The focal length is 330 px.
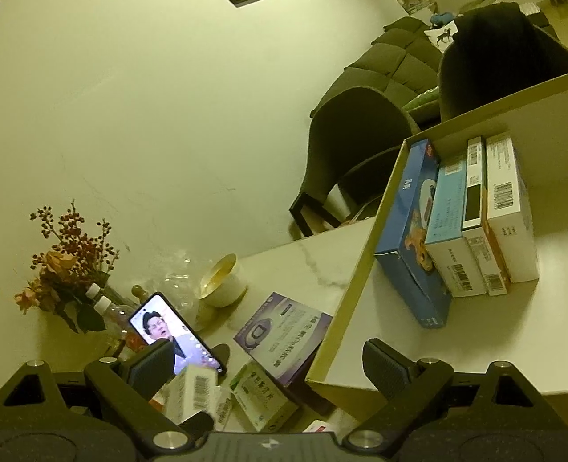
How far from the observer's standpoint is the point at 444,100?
70.6cm

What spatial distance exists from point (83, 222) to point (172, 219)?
10.92 inches

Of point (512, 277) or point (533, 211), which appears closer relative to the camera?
point (512, 277)

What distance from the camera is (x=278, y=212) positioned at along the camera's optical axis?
1.14 meters

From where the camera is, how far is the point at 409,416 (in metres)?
0.06

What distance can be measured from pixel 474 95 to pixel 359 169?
59.1 cm

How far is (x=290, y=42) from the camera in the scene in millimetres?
1476

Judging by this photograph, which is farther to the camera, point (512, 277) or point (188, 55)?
point (188, 55)

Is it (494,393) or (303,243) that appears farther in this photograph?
(303,243)

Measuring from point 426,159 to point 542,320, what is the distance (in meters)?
0.19

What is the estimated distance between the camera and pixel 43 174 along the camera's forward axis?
68.4cm

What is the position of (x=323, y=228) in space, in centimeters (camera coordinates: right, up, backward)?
(14.4, 0.9, -120.6)

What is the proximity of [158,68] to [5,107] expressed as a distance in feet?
1.70

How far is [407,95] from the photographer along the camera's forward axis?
5.051ft

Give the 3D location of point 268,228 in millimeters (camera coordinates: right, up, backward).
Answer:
(-51, 9, -1094)

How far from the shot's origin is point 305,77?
1.46 m

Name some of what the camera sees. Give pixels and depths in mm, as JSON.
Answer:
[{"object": "green packet", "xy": [262, 393], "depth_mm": 327}, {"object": "cardboard box", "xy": [355, 276], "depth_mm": 245}, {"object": "purple box", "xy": [284, 335], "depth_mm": 318}, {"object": "bowl", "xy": [222, 286], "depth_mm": 587}]

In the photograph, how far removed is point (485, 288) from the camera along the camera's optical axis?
10.20 inches
